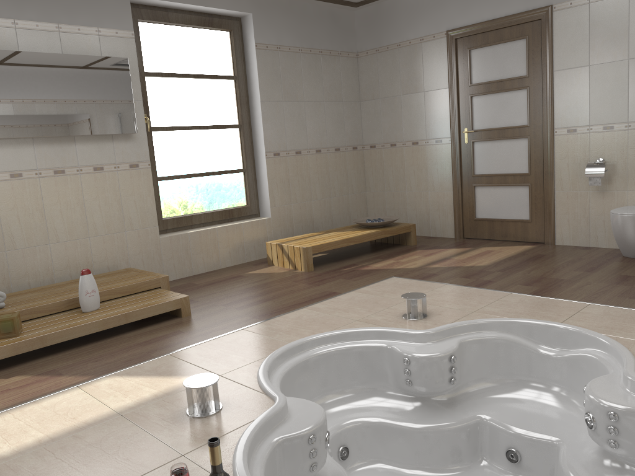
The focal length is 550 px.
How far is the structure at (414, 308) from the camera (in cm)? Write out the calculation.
Opposite edges: (414, 292), (414, 320)
Actual span: about 16.8 cm
Apparent span = 320 - 292 = 28 px
Distance from the camera = focal length * actual span / apparent span = 550 * 16.8 / 28 = 330.0 cm
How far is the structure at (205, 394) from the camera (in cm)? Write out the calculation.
Opposite edges: (202, 372), (202, 417)
Actual span: about 18.6 cm
Apparent span = 417 - 372 = 45 px
Distance from the camera = focal length * actual span / apparent span = 550 * 18.6 / 45 = 227.3 cm
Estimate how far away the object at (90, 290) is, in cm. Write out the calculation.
Opposite edges: (84, 268), (91, 311)
Actual span: about 27.6 cm
Apparent span = sqrt((91 - 84)^2 + (311 - 268)^2) = 44 px
Distance from the camera = focal length * actual span / apparent span = 550 * 27.6 / 44 = 345.0 cm
